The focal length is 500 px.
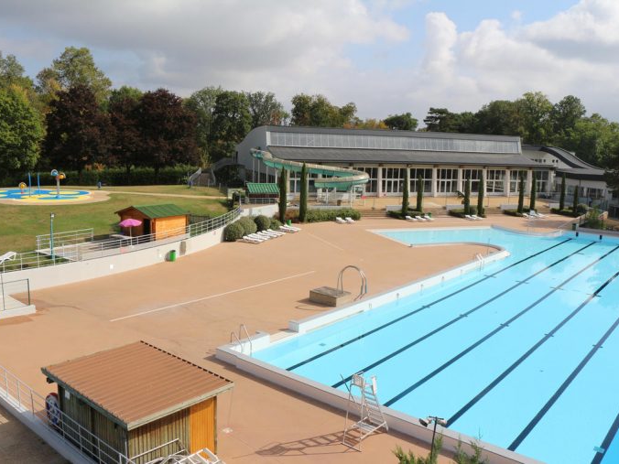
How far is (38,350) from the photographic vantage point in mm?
13998

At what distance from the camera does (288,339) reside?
16.1 m

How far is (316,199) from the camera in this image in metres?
44.8

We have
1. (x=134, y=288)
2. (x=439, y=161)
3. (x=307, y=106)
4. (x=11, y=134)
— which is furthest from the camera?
(x=307, y=106)

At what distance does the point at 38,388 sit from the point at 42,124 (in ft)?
164

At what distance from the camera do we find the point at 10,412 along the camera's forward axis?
34.3 feet

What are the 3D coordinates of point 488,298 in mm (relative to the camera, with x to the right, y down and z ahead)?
(7872, 2942, 22412)

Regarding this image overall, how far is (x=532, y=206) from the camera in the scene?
48696 mm

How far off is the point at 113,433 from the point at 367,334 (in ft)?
35.4

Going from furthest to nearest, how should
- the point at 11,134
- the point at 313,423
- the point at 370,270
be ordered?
the point at 11,134 > the point at 370,270 > the point at 313,423

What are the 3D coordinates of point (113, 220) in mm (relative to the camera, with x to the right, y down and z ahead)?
(-11917, -722, 30262)

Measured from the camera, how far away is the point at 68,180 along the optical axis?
47.3 metres

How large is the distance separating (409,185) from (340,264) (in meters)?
28.3

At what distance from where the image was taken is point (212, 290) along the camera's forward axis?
20960 millimetres

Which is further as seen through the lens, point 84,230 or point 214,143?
point 214,143

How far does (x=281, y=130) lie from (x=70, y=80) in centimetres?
3461

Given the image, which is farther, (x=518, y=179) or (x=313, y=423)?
(x=518, y=179)

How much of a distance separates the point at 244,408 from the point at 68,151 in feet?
135

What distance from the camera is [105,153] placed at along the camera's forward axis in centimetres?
4622

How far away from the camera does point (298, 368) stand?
1479 cm

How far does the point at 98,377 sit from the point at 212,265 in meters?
16.3

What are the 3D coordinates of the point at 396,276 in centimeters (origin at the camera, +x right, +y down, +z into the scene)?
(417, 216, 2444)

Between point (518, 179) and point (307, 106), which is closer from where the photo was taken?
point (518, 179)
